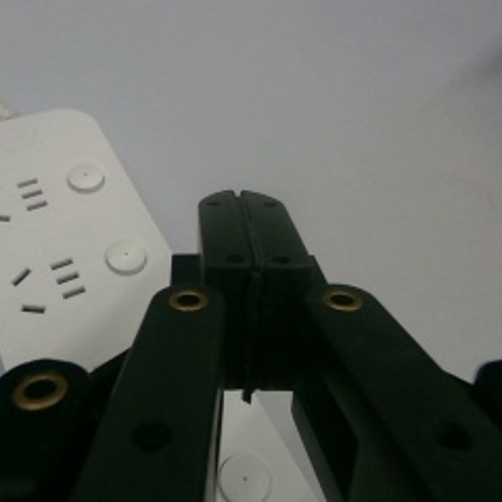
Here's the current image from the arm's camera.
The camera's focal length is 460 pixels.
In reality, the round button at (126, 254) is 14 mm wide.
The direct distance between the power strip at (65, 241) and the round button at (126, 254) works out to 23 mm.
